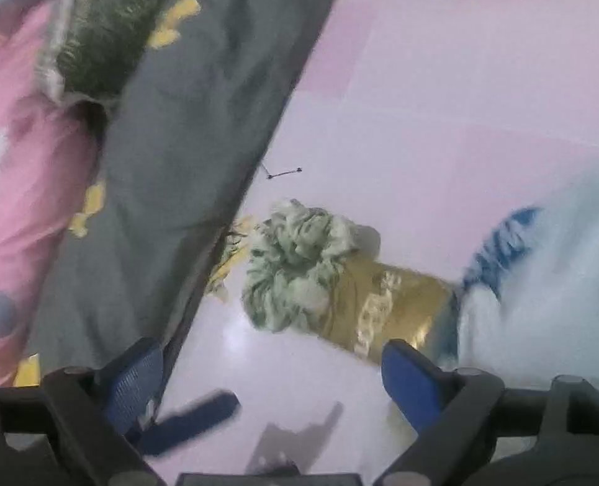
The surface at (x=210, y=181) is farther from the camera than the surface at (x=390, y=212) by 62 millimeters.
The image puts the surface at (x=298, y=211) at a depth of 316 millimeters.
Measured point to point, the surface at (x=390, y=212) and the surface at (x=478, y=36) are 152 millimeters apart.
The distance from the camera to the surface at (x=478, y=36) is 305 millimeters.
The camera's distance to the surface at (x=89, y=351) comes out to 366 millimeters.
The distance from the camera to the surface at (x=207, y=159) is 375 millimeters.
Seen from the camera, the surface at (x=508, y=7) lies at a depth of 295 millimeters.
